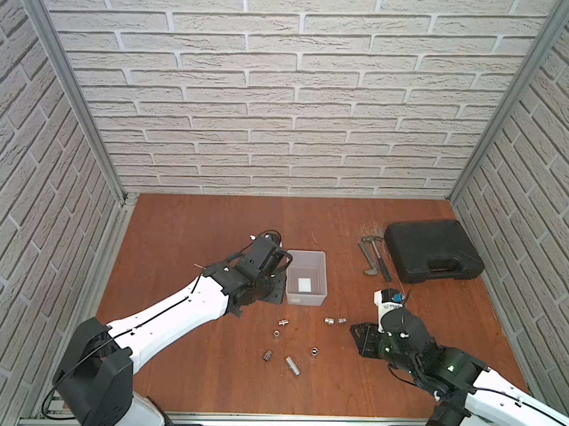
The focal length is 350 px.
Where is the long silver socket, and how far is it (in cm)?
(290, 362), 86.0 cm
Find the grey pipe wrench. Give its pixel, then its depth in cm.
(365, 244), 110.0 cm
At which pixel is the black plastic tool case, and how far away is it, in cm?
(422, 251), 101.5 cm
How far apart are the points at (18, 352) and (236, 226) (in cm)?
65.4
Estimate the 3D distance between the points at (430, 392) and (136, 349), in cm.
47.0
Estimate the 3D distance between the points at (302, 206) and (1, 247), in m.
0.84
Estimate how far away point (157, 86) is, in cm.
95.6
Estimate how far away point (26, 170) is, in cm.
78.1
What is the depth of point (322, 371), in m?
0.86
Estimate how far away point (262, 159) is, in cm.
115.1
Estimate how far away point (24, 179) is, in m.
0.78
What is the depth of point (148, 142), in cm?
110.1
